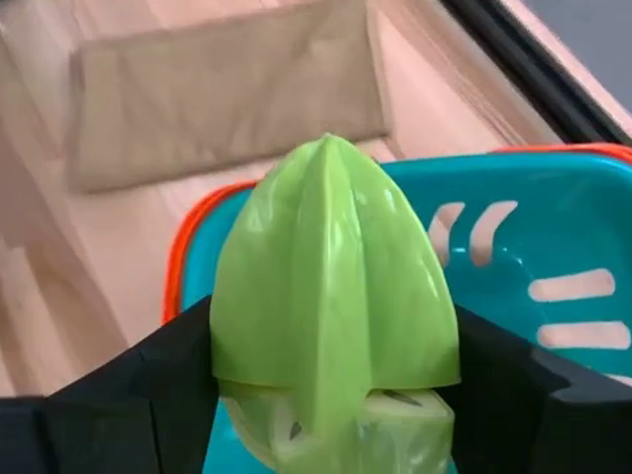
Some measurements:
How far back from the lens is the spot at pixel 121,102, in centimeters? 30.8 cm
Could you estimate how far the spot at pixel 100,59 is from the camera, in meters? 0.315 m
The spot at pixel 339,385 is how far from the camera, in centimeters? 7.6 cm
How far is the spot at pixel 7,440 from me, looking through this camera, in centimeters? 3.4 cm
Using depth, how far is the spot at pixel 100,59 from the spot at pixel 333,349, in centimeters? 33.2 cm
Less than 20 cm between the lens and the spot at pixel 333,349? yes
